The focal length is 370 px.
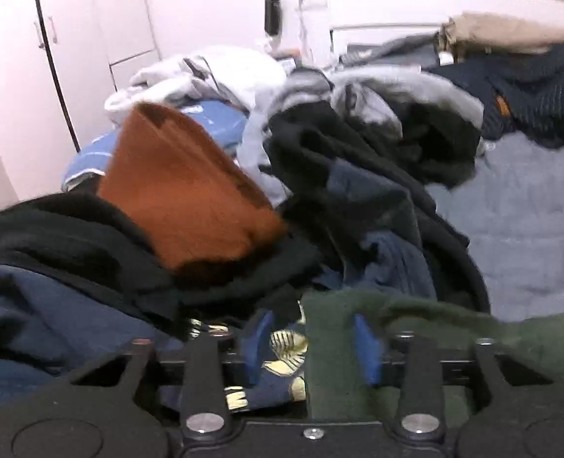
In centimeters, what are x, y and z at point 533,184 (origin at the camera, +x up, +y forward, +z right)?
(6.6, 43.6, 36.3)

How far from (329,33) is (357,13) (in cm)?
17.6

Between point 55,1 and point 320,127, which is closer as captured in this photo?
point 320,127

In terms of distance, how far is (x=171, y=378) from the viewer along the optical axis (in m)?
0.090

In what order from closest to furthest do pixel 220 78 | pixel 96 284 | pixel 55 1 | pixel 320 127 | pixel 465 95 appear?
pixel 96 284 < pixel 320 127 < pixel 465 95 < pixel 220 78 < pixel 55 1

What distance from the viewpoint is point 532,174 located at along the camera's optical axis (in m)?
0.460

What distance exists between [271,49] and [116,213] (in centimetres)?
166.5

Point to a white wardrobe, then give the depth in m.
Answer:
(34, 28), 1.193 m

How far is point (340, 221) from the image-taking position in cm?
28.3

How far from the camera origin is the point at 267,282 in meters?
0.277

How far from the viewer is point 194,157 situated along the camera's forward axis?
332 mm

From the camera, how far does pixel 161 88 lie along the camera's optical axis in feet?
2.575

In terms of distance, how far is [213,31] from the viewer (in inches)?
68.64

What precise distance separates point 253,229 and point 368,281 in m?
0.099

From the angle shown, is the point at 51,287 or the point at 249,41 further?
the point at 249,41

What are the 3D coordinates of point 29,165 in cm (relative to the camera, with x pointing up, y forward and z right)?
(28.4, 136.3, -116.7)

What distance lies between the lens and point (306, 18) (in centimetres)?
151.4

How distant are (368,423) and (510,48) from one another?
4.005 ft
